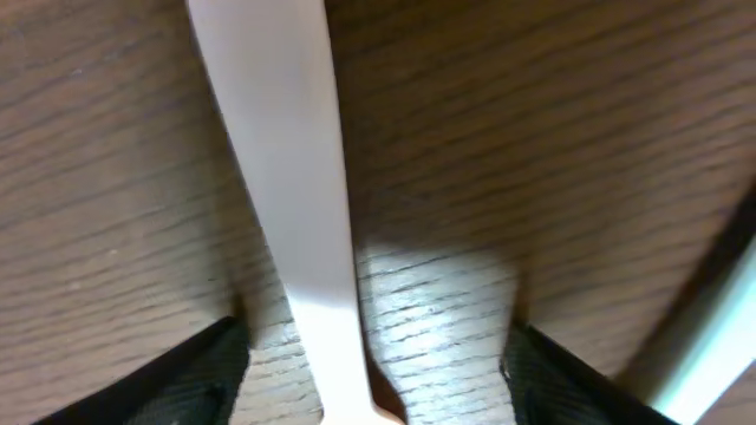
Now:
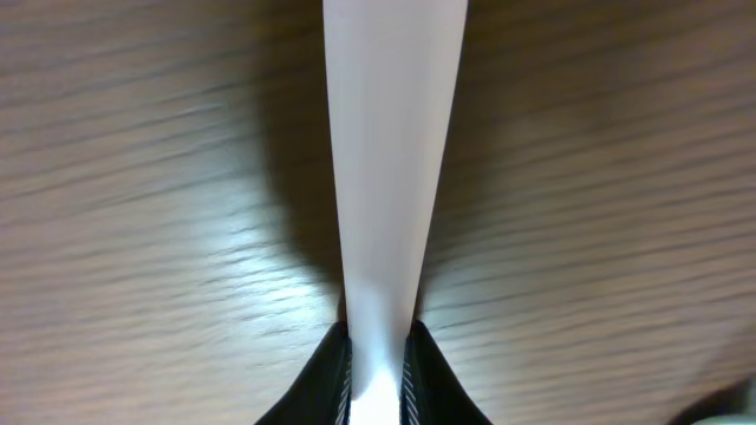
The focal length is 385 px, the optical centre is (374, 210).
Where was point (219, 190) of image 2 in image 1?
[32, 228]
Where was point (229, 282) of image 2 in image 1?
[69, 314]
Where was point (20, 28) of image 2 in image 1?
out of view
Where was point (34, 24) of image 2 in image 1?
out of view
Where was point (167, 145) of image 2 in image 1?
out of view
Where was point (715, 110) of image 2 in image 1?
[466, 108]
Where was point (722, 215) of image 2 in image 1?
[519, 212]
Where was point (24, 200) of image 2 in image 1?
out of view
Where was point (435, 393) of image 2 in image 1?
on the gripper
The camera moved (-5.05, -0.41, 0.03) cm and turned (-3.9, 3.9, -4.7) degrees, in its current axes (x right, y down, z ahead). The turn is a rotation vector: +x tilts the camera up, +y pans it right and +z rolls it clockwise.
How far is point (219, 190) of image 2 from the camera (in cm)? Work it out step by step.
Same point in image 1: (32, 228)
Lens distortion: small
With the camera's turn undone = (32, 228) rotated by (3.9, -3.9, 4.7) degrees = (-18, 171)
Disparity in x = -18 - 219 = -237 px
Pixels from centre = -18 - 374 = -392 px
Depth = (focal length · move right - pixels from centre · move ahead) / disparity = (385 · (-5.05) - (-392) · 0.03) / (-237) = (-1944.25 - (-11.76)) / (-237) = -1932.49 / (-237) = 8.2 cm
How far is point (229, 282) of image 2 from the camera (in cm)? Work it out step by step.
Same point in image 1: (69, 314)
Lens distortion: small
With the camera's turn undone = (69, 314) rotated by (3.9, -3.9, 4.7) degrees = (22, 264)
Disparity in x = 22 - 229 = -207 px
Pixels from centre = 22 - 374 = -352 px
Depth = (focal length · move right - pixels from centre · move ahead) / disparity = (385 · (-5.05) - (-352) · 0.03) / (-207) = (-1944.25 - (-10.56)) / (-207) = -1933.69 / (-207) = 9.3 cm
